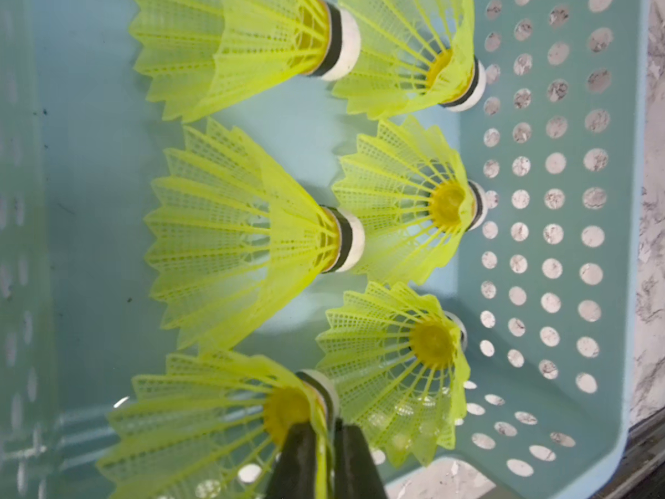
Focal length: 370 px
how far left-right is the near-end shuttlecock located at (x=413, y=199) relative to the hand
In millimetres, please. A rough figure will do. -> Right by 41 millimetres.
How far ahead of the fingertips is the near-end shuttlecock located at (x=413, y=199), measured along the gripper's pointing direction, in millimetres? A rough figure will do. -> 91 millimetres.
How much should the hand move up or down, in its own frame, to line up with the near-end shuttlecock located at (x=413, y=199), in millimetres? A rough figure will do. -> Up by 24 millimetres.
